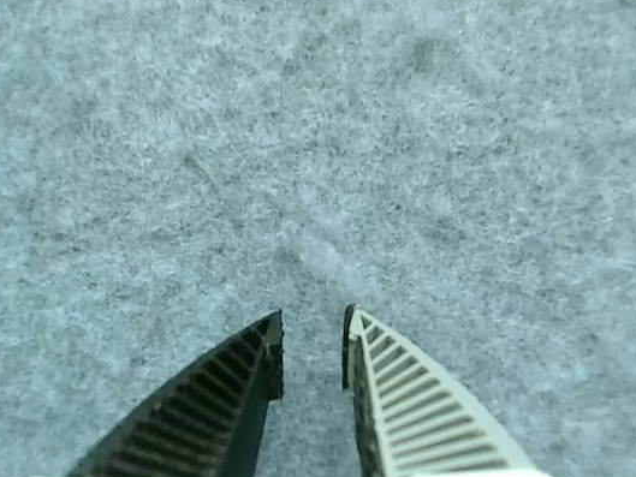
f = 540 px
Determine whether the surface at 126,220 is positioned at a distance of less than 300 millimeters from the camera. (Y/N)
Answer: Y
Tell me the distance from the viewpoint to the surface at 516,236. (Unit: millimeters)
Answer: 130 millimeters
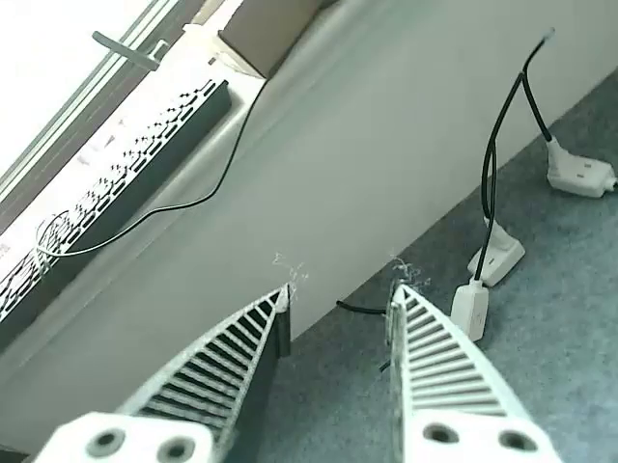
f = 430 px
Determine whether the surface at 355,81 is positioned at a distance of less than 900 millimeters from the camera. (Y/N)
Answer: Y
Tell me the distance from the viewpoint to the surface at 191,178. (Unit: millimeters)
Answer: 468 millimeters
